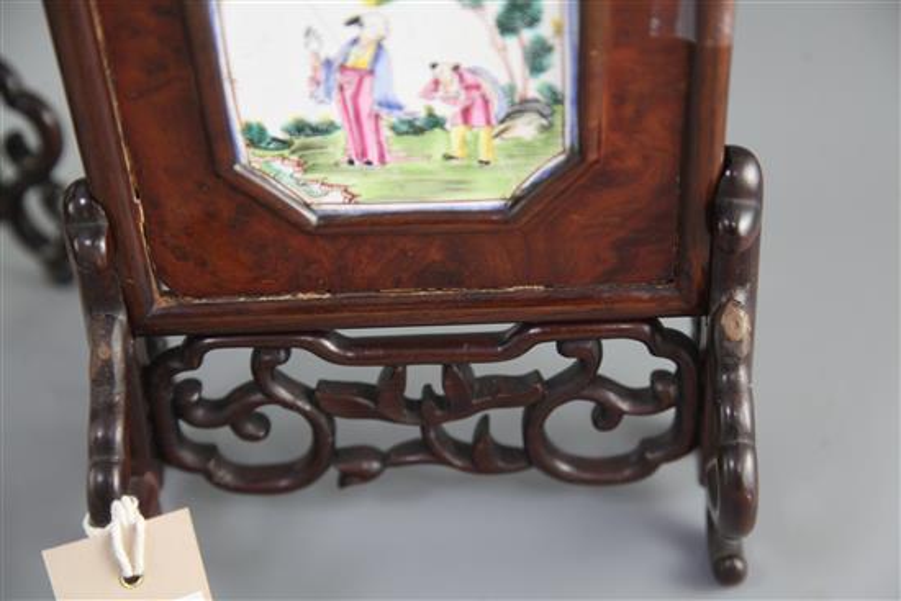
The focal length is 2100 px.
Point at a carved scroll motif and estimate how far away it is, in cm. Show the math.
Pixel: (425, 410)
Endpoints: (154, 415), (695, 395)
Apparent size = sqrt((695 - 154)^2 + (415 - 395)^2) = 541 px
Actual size: about 14.9 cm
Distance = focal length * actual size / apparent size = 2100 * 14.9 / 541 = 57.8 cm
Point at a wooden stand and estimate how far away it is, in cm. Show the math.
Pixel: (690, 388)
Endpoints: (95, 393), (749, 384)
Apparent size = sqrt((749 - 95)^2 + (393 - 384)^2) = 654 px
Actual size: about 17.8 cm
Distance = focal length * actual size / apparent size = 2100 * 17.8 / 654 = 57.2 cm
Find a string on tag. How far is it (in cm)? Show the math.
Pixel: (117, 539)
Endpoints: (115, 500), (135, 585)
Apparent size = sqrt((135 - 115)^2 + (585 - 500)^2) = 87 px
Actual size: about 2.1 cm
Distance = focal length * actual size / apparent size = 2100 * 2.1 / 87 = 50.7 cm
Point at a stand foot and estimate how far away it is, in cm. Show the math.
Pixel: (731, 370)
Endpoints: (724, 583), (738, 148)
Apparent size = sqrt((738 - 724)^2 + (583 - 148)^2) = 435 px
Actual size: about 11.3 cm
Distance = focal length * actual size / apparent size = 2100 * 11.3 / 435 = 54.6 cm
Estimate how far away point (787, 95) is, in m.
0.77
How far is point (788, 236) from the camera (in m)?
0.71
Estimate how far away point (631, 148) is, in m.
0.53
